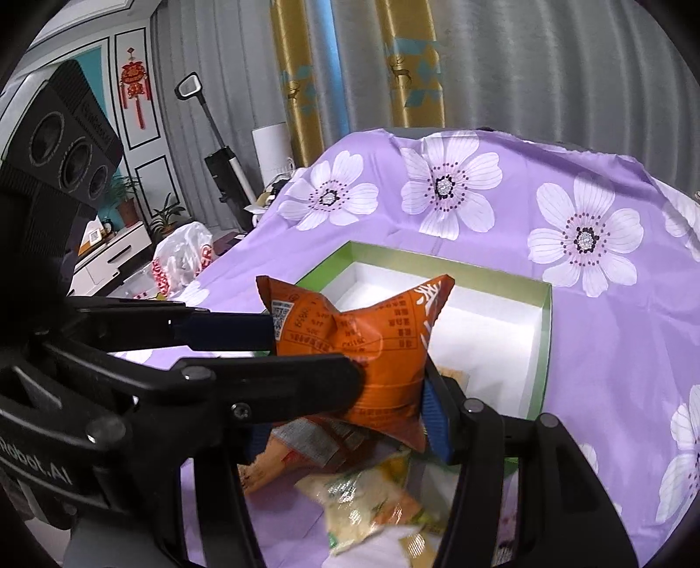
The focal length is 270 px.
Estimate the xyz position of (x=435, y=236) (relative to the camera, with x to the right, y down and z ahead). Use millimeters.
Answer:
(178, -104, 540)

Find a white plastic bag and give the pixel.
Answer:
[184, 257]

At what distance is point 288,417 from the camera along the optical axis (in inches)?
2.37

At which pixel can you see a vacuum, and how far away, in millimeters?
(223, 161), 1144 millimeters

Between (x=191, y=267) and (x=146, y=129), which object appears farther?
(x=146, y=129)

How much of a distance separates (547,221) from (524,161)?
0.396 feet

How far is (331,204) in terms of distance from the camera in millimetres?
641

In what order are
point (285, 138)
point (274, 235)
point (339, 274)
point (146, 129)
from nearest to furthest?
point (339, 274) → point (274, 235) → point (285, 138) → point (146, 129)

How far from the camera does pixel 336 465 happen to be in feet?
0.560

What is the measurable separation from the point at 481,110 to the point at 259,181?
4.002ft

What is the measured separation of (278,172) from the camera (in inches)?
43.38

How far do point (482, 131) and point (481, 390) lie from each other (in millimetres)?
454

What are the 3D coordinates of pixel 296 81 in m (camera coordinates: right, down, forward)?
(-0.246, -0.922, 0.934)

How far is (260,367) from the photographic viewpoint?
60 mm

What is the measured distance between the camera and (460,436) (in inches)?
2.43

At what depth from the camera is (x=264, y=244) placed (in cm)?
55.3

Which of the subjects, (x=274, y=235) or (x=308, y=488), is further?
(x=274, y=235)

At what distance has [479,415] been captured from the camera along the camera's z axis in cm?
6.5

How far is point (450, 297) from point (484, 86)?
2.603 feet

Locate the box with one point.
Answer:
(541, 332)
